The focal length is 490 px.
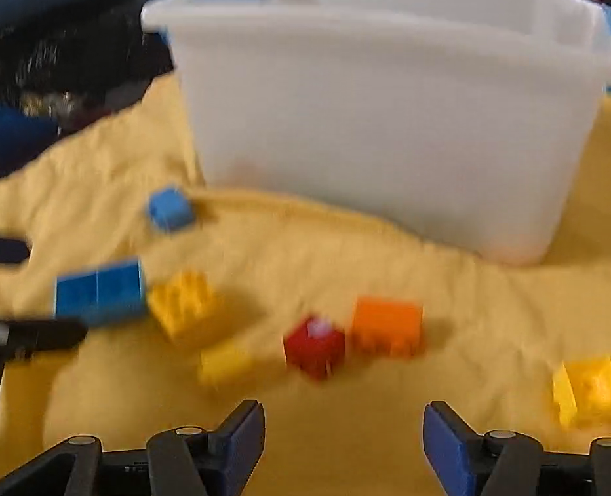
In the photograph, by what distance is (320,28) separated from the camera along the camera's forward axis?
20.1 centimetres

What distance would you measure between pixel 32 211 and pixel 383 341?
0.868ft

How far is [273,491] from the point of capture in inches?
6.25

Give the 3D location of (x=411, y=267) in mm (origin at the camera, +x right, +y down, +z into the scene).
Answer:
(54, 9, 247)

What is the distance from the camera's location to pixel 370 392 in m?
0.193

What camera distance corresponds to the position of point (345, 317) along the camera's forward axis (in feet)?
0.737

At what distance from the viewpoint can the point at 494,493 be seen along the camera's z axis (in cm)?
6.6

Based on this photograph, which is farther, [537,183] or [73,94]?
[73,94]

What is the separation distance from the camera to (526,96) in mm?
186

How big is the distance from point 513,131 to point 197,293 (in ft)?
0.524

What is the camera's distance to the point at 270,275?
250mm

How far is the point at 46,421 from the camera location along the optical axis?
0.186 meters

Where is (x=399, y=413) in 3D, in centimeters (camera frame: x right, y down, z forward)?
(3.7, 6.6, 18.4)

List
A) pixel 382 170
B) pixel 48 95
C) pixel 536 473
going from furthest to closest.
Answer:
pixel 48 95 > pixel 382 170 > pixel 536 473

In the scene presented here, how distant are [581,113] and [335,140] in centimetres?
12.3

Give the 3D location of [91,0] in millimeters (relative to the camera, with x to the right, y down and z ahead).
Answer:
(-273, -316, 520)

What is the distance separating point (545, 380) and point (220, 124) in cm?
22.2

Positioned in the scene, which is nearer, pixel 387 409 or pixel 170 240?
pixel 387 409

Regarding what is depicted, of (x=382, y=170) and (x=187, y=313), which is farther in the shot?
(x=382, y=170)

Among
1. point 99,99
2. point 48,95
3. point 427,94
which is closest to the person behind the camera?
point 427,94

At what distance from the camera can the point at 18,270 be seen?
26.3 cm

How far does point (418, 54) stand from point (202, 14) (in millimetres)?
109

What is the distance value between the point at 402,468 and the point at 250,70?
0.202 m
